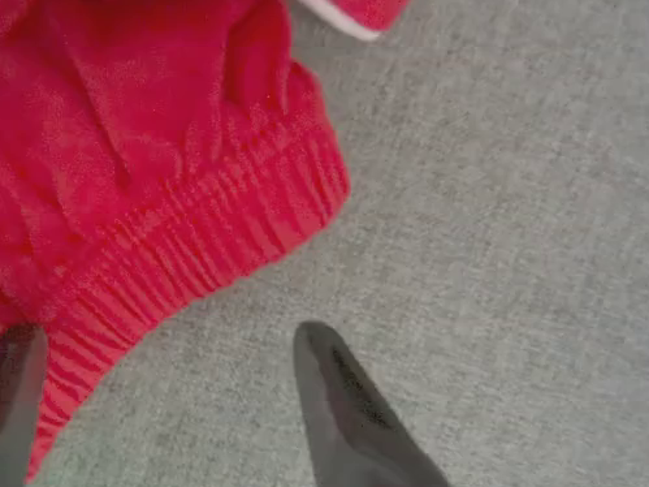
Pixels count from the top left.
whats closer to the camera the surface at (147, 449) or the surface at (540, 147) the surface at (147, 449)
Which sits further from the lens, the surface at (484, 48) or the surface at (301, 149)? the surface at (484, 48)
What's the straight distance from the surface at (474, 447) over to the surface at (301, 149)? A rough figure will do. approximately 8 cm
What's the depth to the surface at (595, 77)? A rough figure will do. approximately 15 cm
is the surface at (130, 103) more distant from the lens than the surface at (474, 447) no
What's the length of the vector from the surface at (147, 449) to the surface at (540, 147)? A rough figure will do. approximately 10 cm
